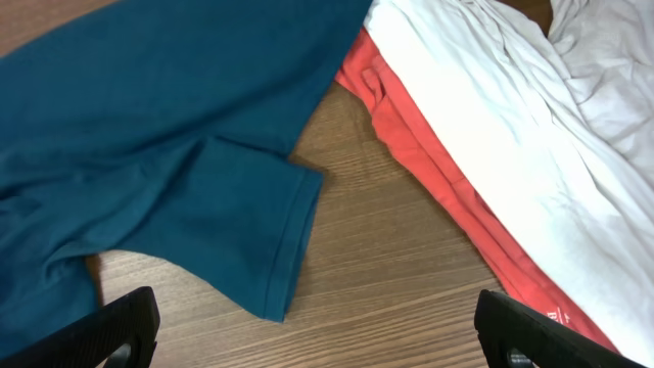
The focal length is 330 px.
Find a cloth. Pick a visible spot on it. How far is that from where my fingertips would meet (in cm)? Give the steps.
Where the fingertips would meet: pixel (323, 305), depth ≈ 9.5 cm
Cloth: pixel (475, 62), depth ≈ 31.3 cm
Forward = object depth - fingertip depth = 31.3 - 9.5 = 21.8 cm
Right of the fingertips ≈ 14.5 cm
Down from the fingertips ≈ -14.9 cm
Straight-line distance = √(forward² + right² + down²) = √(21.8² + 14.5² + (-14.9)²) = 30.1 cm
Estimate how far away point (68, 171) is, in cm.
36.6
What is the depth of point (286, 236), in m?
0.341
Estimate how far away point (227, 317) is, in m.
0.336
